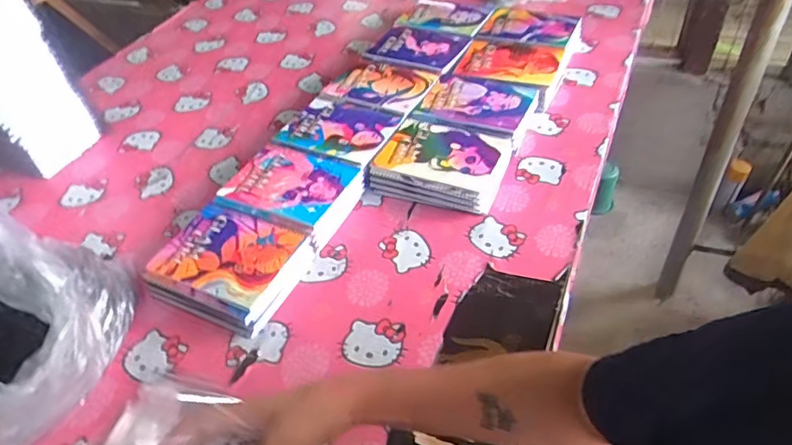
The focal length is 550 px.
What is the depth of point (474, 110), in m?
1.031
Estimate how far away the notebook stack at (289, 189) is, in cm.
92.9
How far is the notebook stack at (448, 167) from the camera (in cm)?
94.8
